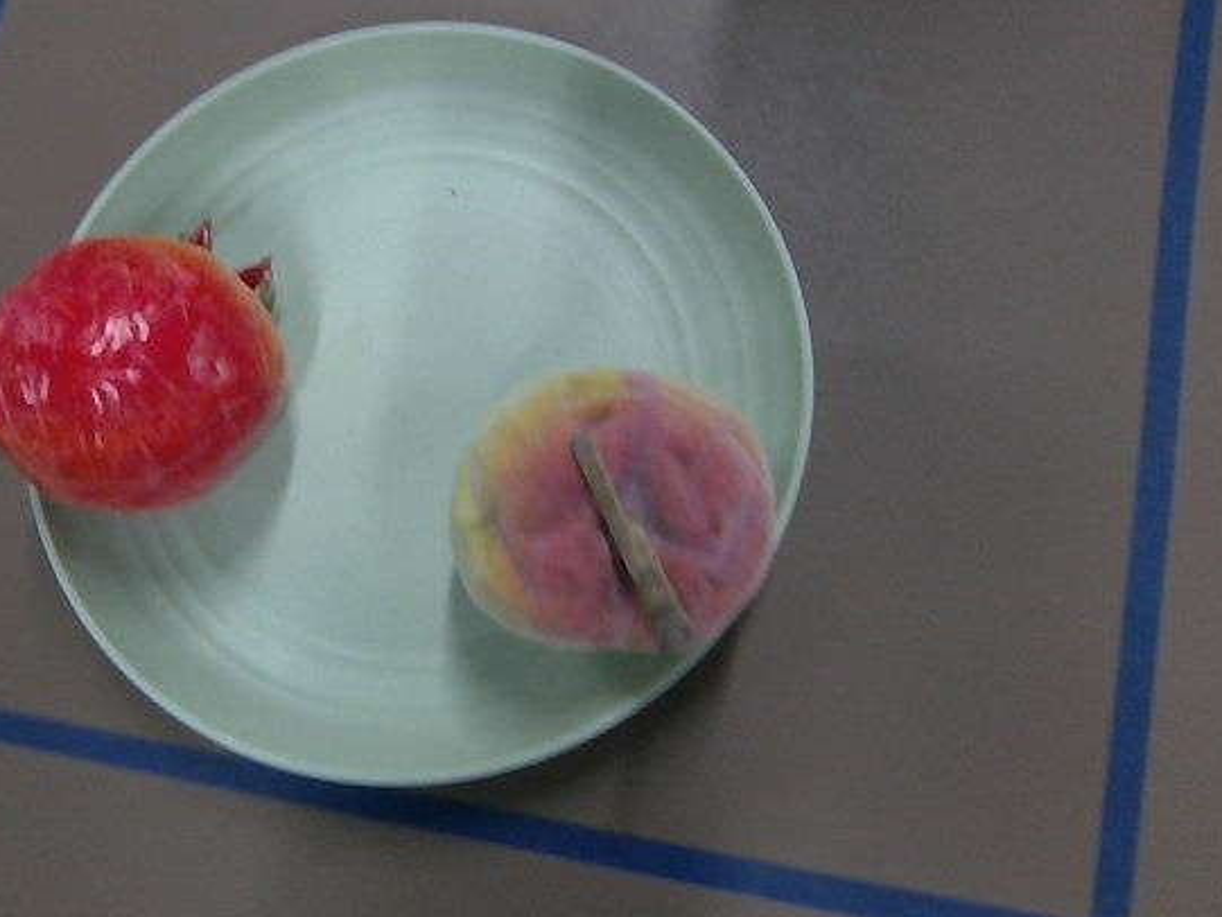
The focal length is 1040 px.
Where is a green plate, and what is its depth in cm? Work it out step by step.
Position in the image: (486, 213)
Edge pixels: (370, 783), (492, 27)
Apparent size = sqrt((492 - 370)**2 + (783 - 27)**2) = 766 px
Physical size ~ 22.5 cm
Distance from the camera = focal length * physical size / apparent size = 1040 * 22.5 / 766 = 30.5 cm
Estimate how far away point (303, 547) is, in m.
0.319
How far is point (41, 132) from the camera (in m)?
0.360
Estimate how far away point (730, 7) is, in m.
0.345
